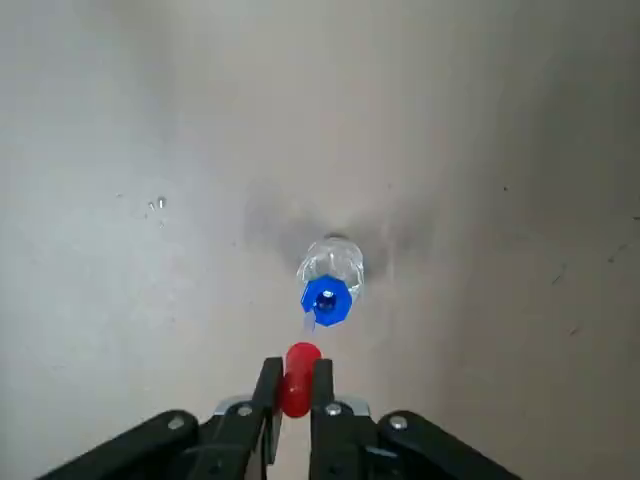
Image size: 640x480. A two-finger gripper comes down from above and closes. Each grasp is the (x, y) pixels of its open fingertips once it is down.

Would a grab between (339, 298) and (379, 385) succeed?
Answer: No

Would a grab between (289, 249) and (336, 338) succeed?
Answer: Yes

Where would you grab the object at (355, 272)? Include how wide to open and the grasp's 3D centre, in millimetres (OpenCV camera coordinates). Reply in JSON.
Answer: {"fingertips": [[294, 272], [367, 290]], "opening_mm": 58, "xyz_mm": [8, 31, 300]}

